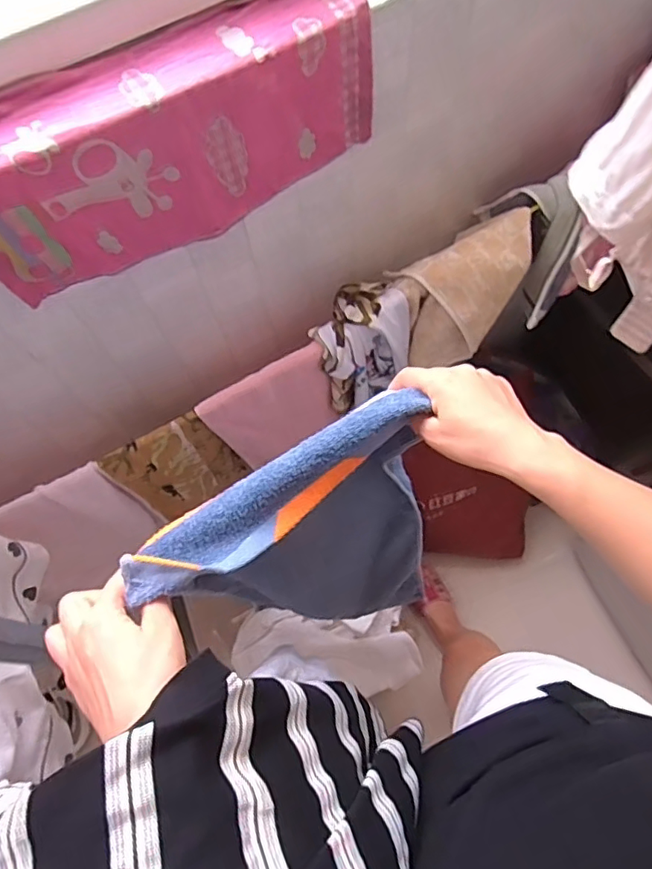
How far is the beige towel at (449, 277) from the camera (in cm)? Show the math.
Endpoints: (395, 284), (531, 210)
True span: about 23.0 cm
Apparent span = sqrt((531 - 395)^2 + (284 - 210)^2) = 155 px
Focal length: about 550 px
Distance from the camera = focal length * true span / apparent span = 550 * 23.0 / 155 = 81.6 cm
